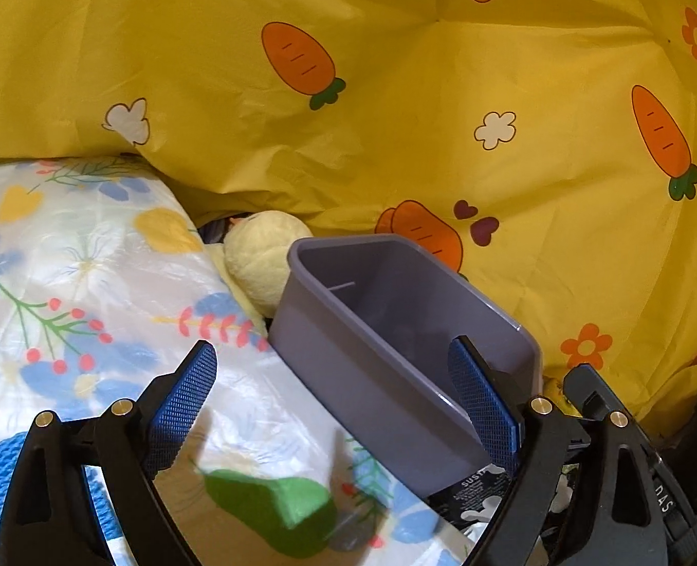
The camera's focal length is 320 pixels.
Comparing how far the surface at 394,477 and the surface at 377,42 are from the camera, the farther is the surface at 377,42.
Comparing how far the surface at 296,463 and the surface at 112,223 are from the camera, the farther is the surface at 112,223.
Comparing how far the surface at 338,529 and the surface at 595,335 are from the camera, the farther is the surface at 595,335.
